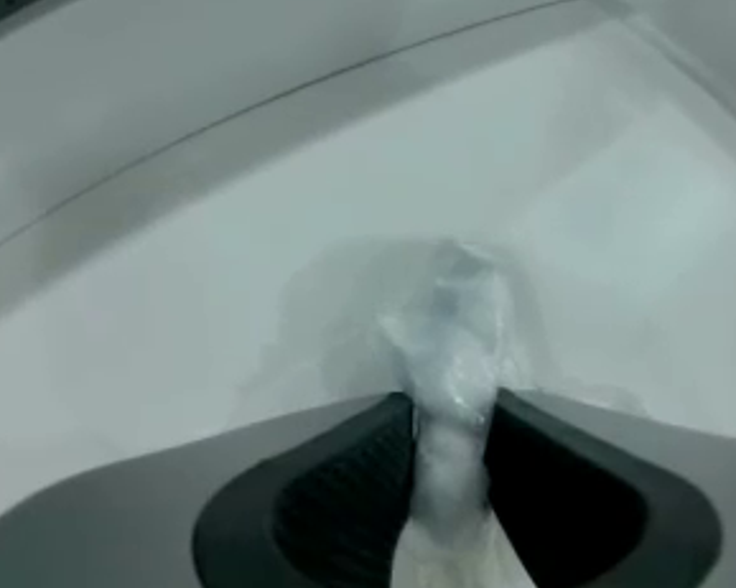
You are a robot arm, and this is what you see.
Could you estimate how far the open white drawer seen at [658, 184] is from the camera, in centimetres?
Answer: Roughly 15.5 centimetres.
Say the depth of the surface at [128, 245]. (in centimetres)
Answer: The surface at [128, 245] sits about 14.4 centimetres away.
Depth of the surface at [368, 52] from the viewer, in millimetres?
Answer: 173 millimetres.
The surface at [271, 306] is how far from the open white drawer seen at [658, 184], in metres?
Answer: Somewhere around 0.191 metres.
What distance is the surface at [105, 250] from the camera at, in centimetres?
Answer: I'd say 14.3 centimetres.
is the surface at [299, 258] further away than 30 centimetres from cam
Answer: no
